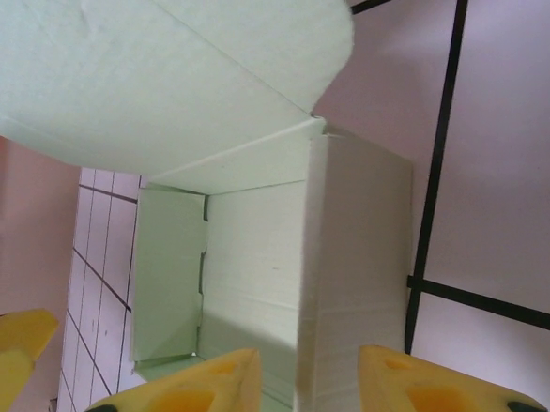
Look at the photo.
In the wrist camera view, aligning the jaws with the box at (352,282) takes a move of 1.3 centimeters to the right and 1.1 centimeters up.
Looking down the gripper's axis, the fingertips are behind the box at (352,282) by 2.0 centimeters.
